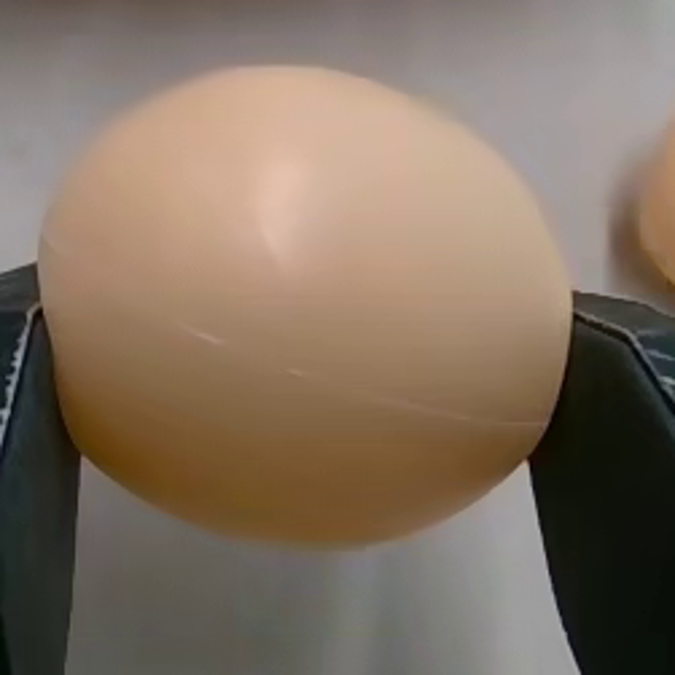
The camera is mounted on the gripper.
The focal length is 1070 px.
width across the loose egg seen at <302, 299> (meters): 0.041
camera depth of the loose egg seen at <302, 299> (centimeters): 7.5
